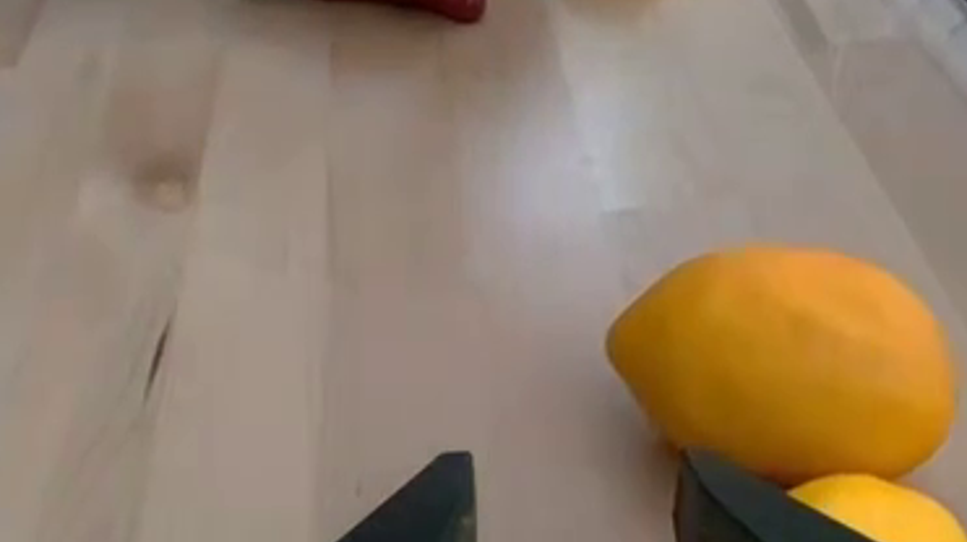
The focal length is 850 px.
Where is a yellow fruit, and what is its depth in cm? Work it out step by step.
Position in the image: (778, 350)
Edge pixels: (613, 364), (952, 364)
Size in the image = 952 - 613 = 339 px
Physical size: about 7.5 cm
Distance from the camera = focal length * physical size / size in the image = 850 * 7.5 / 339 = 18.8 cm
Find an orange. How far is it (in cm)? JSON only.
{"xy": [874, 506], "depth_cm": 16.4}
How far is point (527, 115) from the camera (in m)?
0.322
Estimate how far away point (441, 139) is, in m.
0.316
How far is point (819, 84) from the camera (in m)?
0.322
